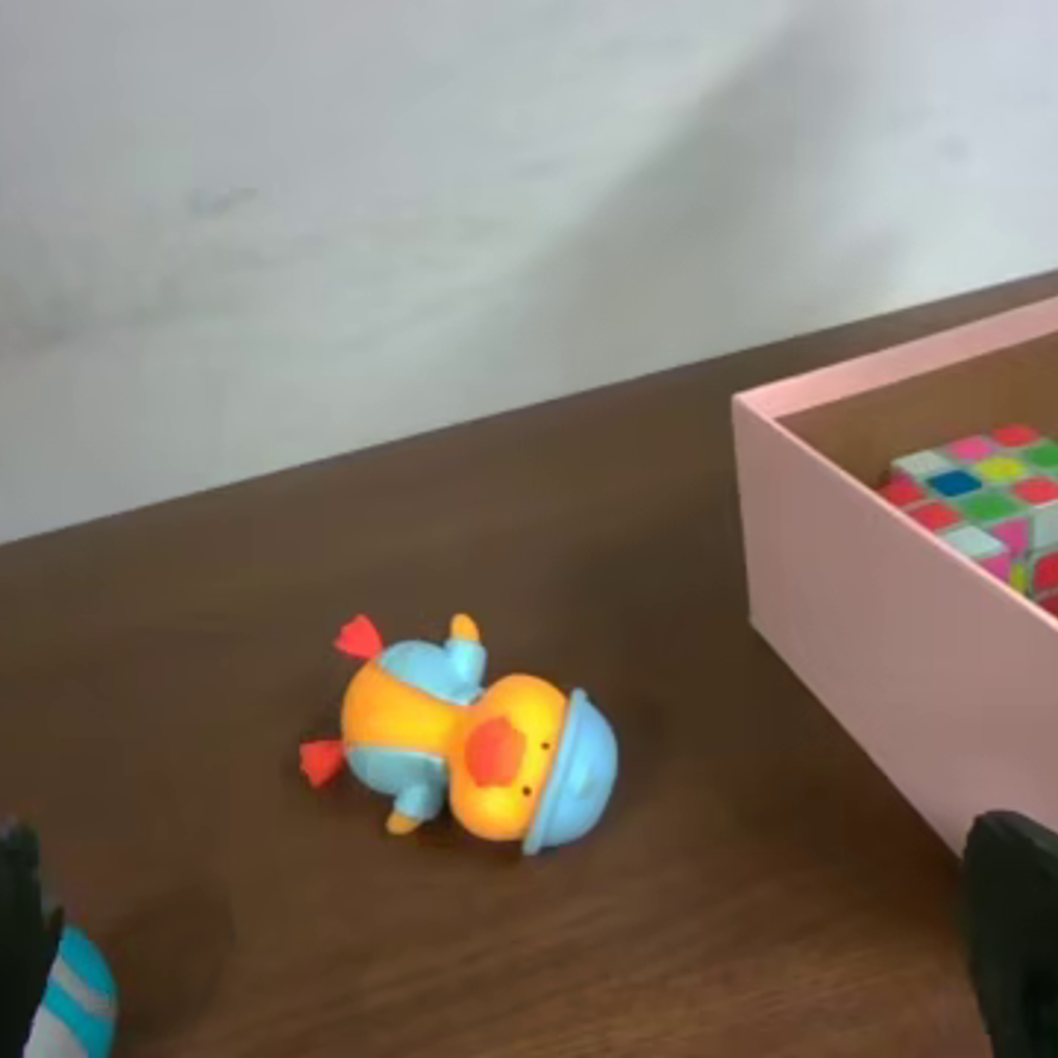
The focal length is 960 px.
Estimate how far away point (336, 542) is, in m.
0.523
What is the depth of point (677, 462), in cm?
52.5
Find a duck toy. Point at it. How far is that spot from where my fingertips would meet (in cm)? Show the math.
Where the fingertips would meet: pixel (505, 869), depth ≈ 9.5 cm
Duck toy: pixel (495, 750), depth ≈ 29.1 cm
Ahead = object depth − fingertip depth = 29.1 − 9.5 = 19.6 cm
Right of the fingertips ≈ -0.5 cm
Down from the fingertips ≈ 3.3 cm
Distance = √(ahead² + right² + down²) = √(19.6² + (-0.5)² + 3.3²) = 19.9 cm
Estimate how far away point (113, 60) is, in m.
0.498
